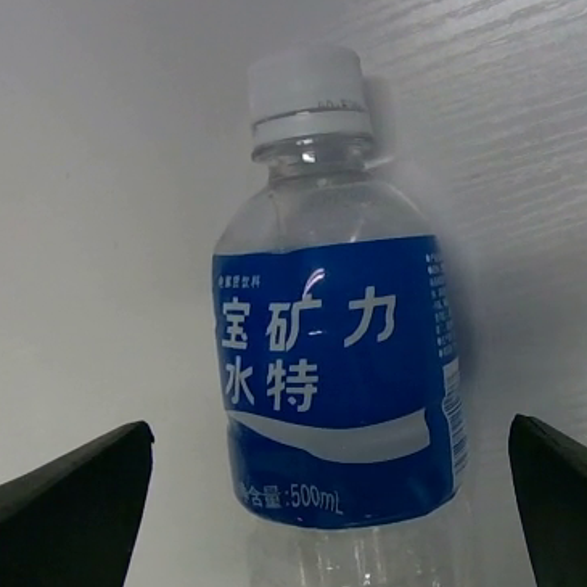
### What's the distance from the claw tips to the bottle seen at (x=340, y=369)? No need to be exact.
16 millimeters.

